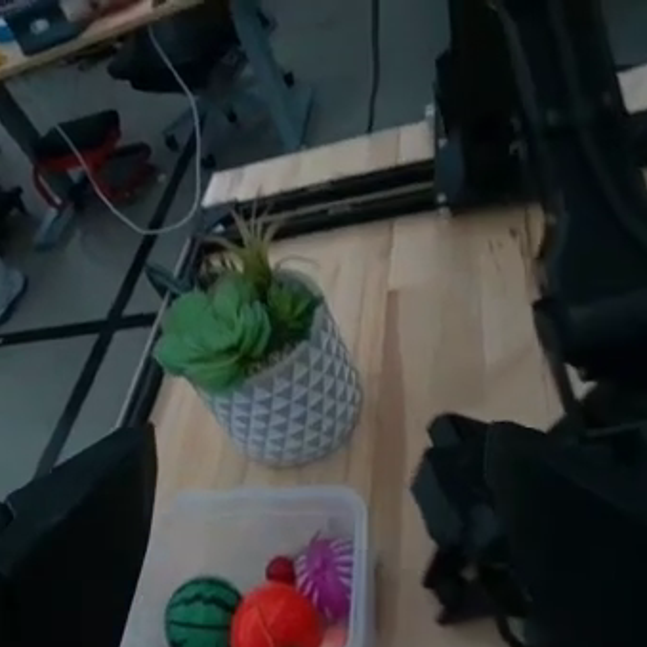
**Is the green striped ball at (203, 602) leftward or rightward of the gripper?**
Left

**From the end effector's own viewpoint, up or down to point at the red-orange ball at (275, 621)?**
Down

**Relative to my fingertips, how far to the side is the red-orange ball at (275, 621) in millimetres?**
Left: 7 mm

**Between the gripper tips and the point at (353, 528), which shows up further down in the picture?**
The point at (353, 528)

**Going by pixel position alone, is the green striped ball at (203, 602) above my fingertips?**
No

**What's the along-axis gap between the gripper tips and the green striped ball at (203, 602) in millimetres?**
Approximately 249 mm

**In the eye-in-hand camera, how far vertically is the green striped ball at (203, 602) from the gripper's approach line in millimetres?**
Down: 259 mm

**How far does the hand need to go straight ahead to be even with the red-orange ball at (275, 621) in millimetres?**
Approximately 218 mm

